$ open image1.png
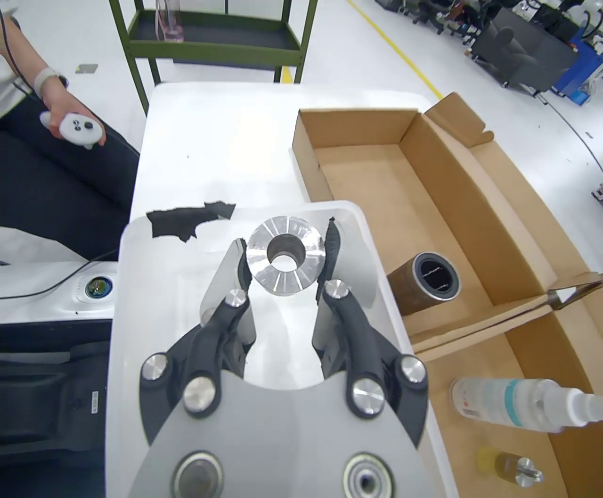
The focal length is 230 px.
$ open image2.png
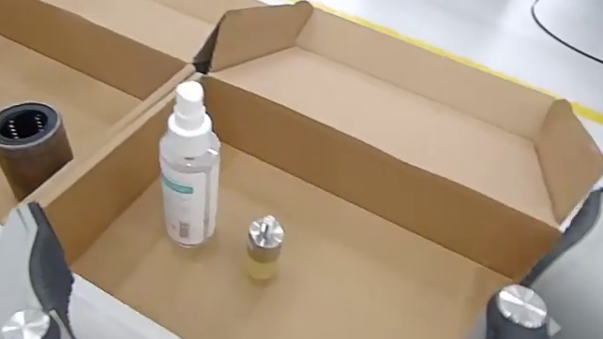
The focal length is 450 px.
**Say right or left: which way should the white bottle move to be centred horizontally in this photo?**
right

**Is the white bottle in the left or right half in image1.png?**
right

